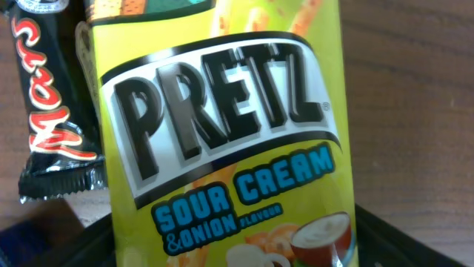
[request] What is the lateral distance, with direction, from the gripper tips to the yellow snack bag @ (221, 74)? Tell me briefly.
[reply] Should be 3 mm to the left.
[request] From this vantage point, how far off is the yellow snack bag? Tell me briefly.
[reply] Estimated at 63 mm.
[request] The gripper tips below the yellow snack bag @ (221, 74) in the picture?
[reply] Yes.
